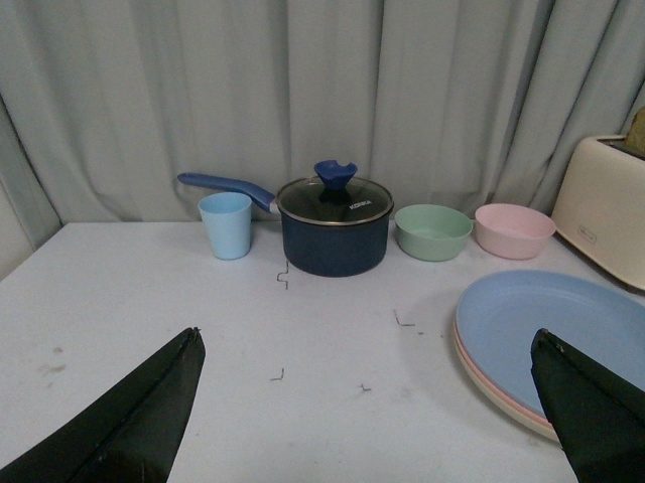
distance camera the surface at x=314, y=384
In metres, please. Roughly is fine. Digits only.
0.41
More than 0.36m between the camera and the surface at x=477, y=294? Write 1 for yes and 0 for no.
1
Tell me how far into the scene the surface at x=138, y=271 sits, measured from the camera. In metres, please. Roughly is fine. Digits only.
0.58
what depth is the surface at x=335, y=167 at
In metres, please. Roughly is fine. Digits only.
0.56
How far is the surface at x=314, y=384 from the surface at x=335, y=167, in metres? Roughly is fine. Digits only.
0.30
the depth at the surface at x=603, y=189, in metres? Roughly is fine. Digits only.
0.57
